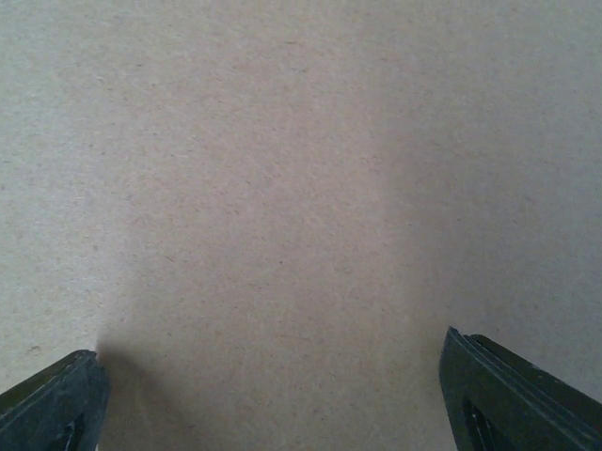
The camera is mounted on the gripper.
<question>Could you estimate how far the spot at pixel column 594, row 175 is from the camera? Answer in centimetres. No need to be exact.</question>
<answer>11</answer>
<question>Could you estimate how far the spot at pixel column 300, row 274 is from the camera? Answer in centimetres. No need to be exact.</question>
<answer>11</answer>
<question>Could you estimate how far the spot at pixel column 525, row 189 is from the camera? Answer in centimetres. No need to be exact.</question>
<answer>11</answer>
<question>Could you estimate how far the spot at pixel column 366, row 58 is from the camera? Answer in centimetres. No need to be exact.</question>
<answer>11</answer>
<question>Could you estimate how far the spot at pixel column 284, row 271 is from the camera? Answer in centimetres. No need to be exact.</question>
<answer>11</answer>
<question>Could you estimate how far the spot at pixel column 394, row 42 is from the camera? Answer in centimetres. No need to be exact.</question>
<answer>11</answer>
